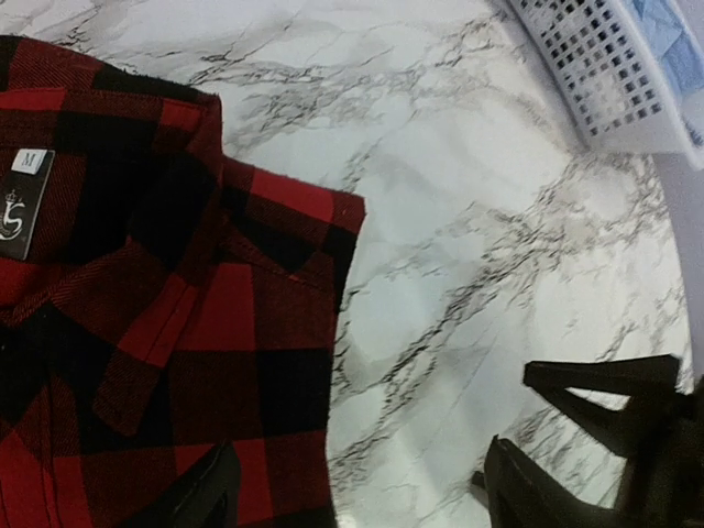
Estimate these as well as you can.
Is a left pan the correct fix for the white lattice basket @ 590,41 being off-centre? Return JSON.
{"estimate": "no"}
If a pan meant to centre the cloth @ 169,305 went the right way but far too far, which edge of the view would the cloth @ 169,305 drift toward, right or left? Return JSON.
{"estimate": "right"}
